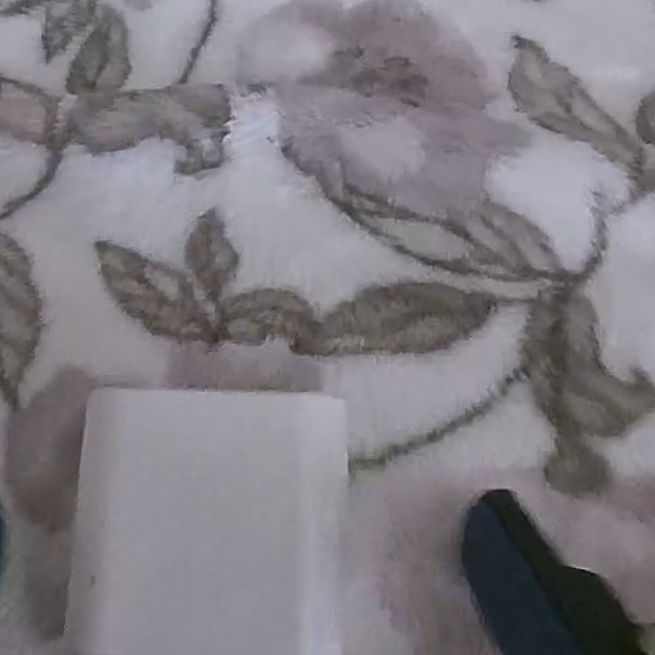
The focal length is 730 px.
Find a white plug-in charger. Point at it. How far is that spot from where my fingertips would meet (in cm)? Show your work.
Where the fingertips would meet: pixel (232, 499), depth ≈ 12.9 cm
White plug-in charger: pixel (210, 502), depth ≈ 10.1 cm
Forward = object depth - fingertip depth = 10.1 - 12.9 = -2.8 cm
Right of the fingertips ≈ -0.3 cm
Down from the fingertips ≈ -0.8 cm
Straight-line distance = √(forward² + right² + down²) = √((-2.8)² + (-0.3)² + (-0.8)²) = 2.9 cm
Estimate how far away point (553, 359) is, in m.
0.130
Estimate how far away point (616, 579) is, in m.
0.111
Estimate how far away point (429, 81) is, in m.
0.163
